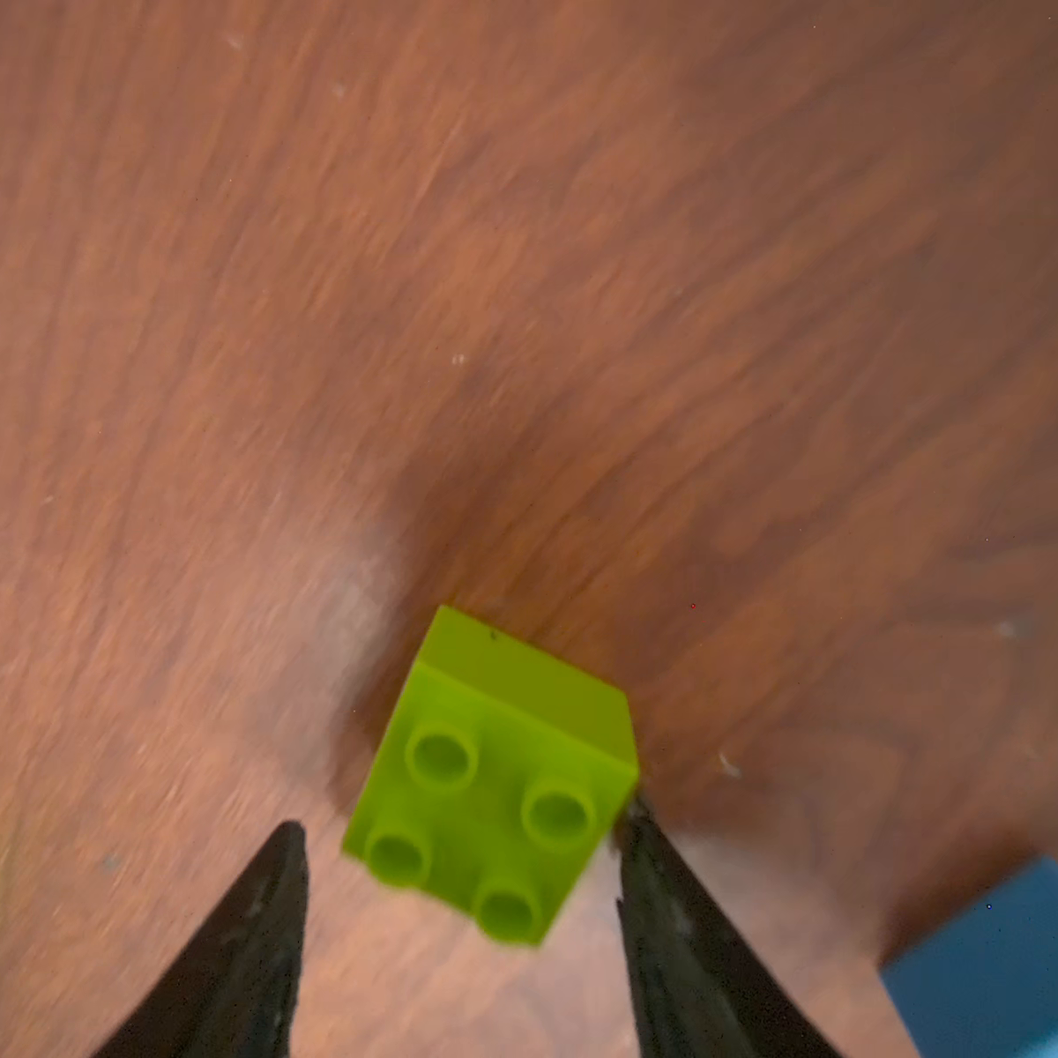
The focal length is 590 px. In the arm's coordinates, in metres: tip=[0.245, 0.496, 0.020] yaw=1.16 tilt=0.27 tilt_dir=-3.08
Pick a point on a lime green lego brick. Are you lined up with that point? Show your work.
Lime green lego brick: pixel (507, 762)
Going straight down, the gripper lands at: (483, 860)
Error right in the image ≈ 0.005 m
Error up in the image ≈ 0.026 m
Image right, in the arm's axes = (cos(yaw), sin(yaw)) = (cos(1.16), sin(1.16)) = (0.399, 0.917)
Image up, in the arm's axes = (-sin(yaw), cos(yaw)) = (-0.917, 0.399)
Move = error right * image right + error up * image up = 0.005 * (0.399, 0.917) + 0.026 * (-0.917, 0.399) = (-0.022, 0.015) m
Target = tip + move = (0.245, 0.496) + (-0.022, 0.015) = (0.223, 0.511) m
Length of the move = sqrt((-0.022)^2 + 0.015^2) = 0.027 m
Lined up (within 0.02 m)? 0.027 >= 0.02, so no
